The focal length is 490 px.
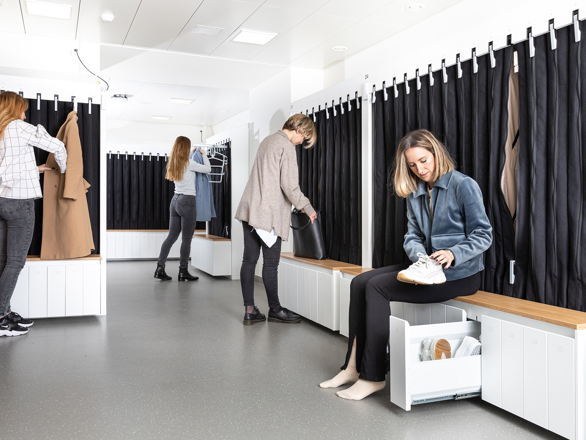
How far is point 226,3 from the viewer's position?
3.48m

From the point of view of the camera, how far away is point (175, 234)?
5899mm

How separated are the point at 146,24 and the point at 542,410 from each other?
3.71m

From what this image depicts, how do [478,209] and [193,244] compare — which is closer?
[478,209]

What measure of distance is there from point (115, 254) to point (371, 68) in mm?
5739

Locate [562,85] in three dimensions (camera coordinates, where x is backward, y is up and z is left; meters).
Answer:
(-2.20, 0.60, -1.20)

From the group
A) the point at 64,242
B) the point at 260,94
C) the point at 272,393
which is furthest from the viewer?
the point at 260,94

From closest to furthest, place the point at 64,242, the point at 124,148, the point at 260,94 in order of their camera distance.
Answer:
the point at 64,242
the point at 260,94
the point at 124,148

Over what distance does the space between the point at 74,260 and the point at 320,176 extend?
2.09m

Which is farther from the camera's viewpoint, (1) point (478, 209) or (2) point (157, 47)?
(2) point (157, 47)

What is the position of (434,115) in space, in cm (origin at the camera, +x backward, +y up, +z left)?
(-294, 62, -85)

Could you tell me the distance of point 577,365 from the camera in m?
1.72

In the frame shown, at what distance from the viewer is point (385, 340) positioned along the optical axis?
2.22 metres

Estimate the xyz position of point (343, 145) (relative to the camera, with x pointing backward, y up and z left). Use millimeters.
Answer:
(-3900, 590, -398)

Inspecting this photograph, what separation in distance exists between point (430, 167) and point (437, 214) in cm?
23

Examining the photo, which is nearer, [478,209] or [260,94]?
[478,209]

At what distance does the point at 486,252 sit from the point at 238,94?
501 centimetres

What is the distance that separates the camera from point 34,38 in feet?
13.5

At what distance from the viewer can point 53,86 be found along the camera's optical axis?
151 inches

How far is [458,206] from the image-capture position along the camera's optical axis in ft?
7.46

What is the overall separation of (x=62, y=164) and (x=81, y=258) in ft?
2.39

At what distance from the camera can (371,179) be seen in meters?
3.53

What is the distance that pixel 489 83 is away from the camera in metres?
2.58
